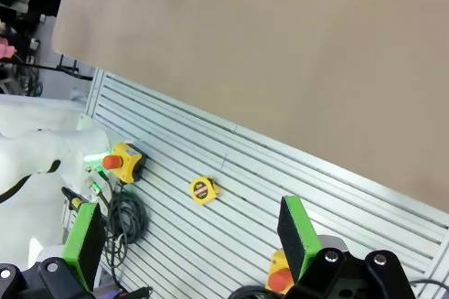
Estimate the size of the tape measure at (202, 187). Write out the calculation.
True span: about 5.7 cm
Endpoints: (197, 177), (209, 200)
Apparent span = sqrt((209 - 197)^2 + (200 - 177)^2) = 26 px
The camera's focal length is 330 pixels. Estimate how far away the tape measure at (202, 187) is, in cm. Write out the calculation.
Distance from the camera = focal length * true span / apparent span = 330 * 5.7 / 26 = 72.3 cm
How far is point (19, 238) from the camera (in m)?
1.92
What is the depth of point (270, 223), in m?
0.63
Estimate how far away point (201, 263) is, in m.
0.73
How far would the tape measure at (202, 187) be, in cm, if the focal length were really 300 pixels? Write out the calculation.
Distance from the camera = focal length * true span / apparent span = 300 * 5.7 / 26 = 65.8 cm
